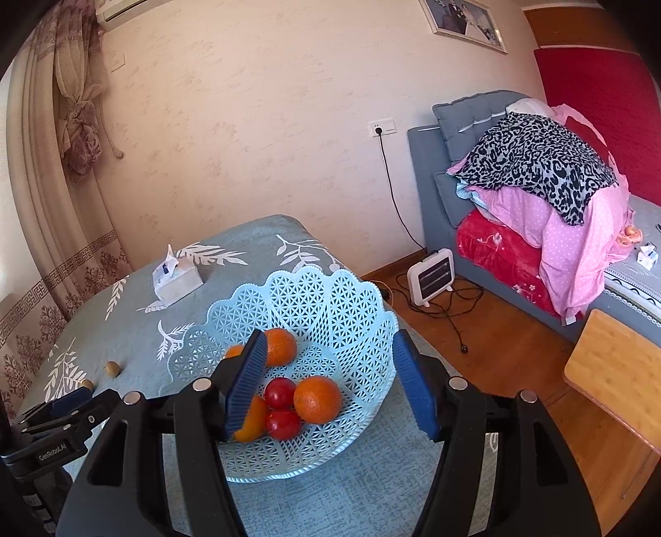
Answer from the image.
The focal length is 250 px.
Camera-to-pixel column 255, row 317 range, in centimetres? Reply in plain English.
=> Estimated at 27.6 cm.
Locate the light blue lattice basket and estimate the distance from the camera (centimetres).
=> column 331, row 298, 25.4 cm
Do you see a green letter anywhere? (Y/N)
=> N.
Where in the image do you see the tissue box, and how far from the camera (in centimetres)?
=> column 176, row 279, 41.1 cm
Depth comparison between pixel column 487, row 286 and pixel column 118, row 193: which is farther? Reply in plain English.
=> Farther: pixel column 487, row 286
